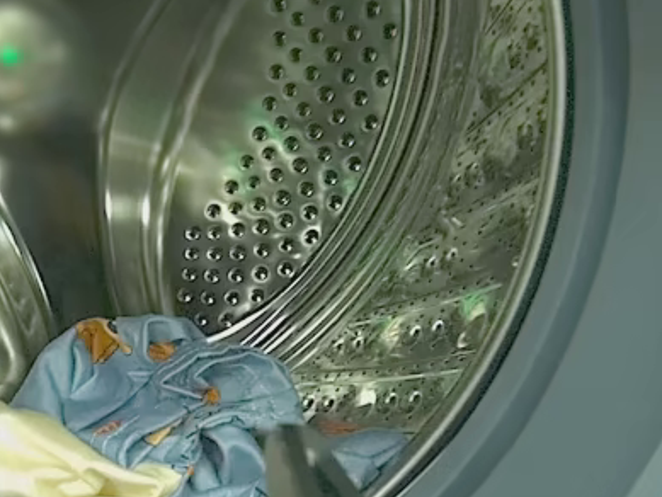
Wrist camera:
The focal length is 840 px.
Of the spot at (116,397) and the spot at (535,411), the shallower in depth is the spot at (535,411).
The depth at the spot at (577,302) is 0.20 m.
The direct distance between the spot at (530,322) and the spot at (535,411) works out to 0.02 m.
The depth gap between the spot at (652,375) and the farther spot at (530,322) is 0.03 m.
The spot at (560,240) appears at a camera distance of 0.21 m.
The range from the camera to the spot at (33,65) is 0.43 m.
